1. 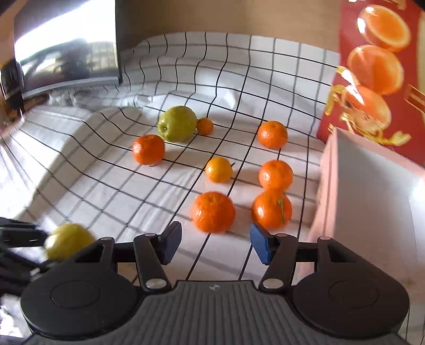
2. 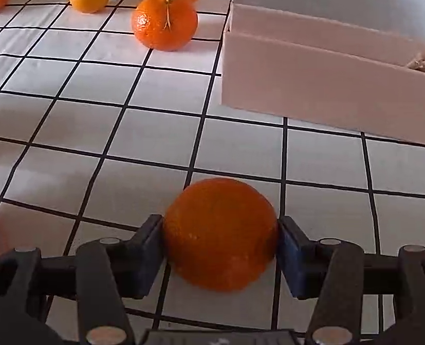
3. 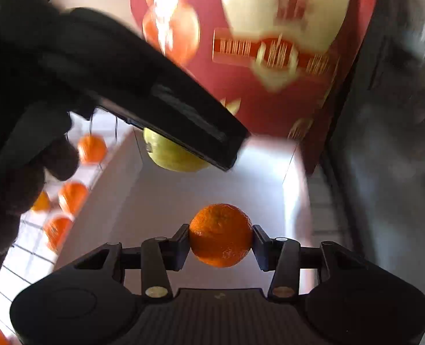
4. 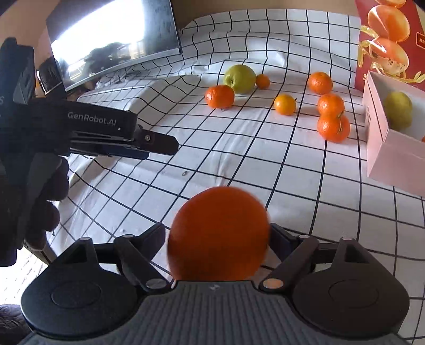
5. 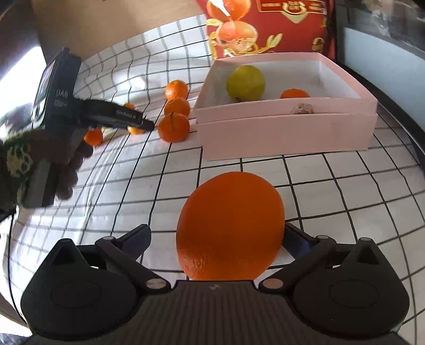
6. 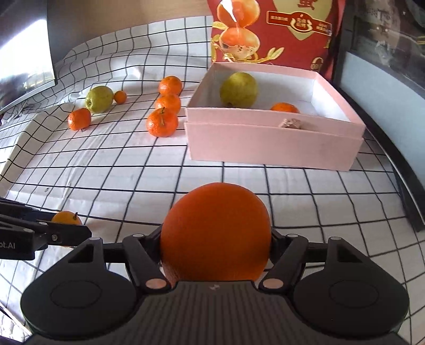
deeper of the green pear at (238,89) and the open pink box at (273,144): the green pear
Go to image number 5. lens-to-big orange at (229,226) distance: 8.6 cm
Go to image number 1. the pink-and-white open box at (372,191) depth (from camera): 23.3 cm
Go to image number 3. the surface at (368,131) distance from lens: 18.3 cm
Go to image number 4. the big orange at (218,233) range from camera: 8.5 cm
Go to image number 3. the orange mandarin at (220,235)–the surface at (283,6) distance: 18.2 cm
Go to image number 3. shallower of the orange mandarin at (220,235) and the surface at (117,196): the orange mandarin at (220,235)
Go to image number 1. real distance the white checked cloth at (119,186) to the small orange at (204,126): 16.5 cm
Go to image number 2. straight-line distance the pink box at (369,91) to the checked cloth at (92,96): 16.3 cm
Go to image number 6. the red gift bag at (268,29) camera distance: 26.3 cm
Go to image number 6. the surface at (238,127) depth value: 18.9 cm
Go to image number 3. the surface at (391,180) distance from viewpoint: 13.9 cm
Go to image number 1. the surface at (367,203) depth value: 22.0 cm
